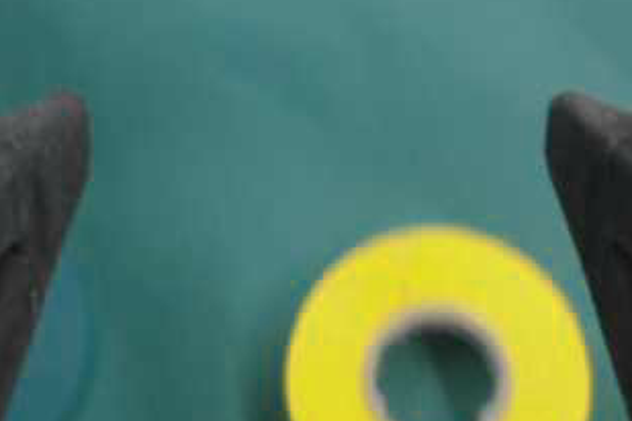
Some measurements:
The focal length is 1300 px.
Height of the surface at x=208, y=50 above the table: 0 cm.
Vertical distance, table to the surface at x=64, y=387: 2 cm.
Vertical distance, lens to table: 35 cm.
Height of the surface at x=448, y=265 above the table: 2 cm.
